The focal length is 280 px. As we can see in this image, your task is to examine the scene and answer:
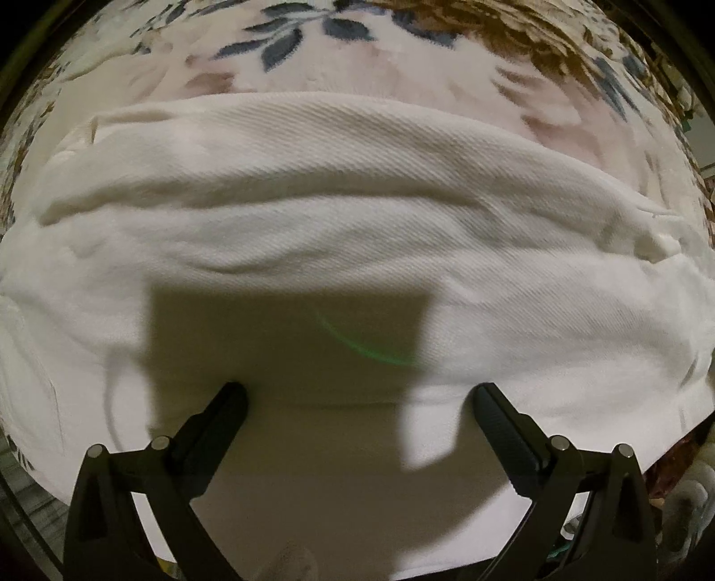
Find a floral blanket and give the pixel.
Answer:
(340,58)

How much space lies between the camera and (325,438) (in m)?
0.118
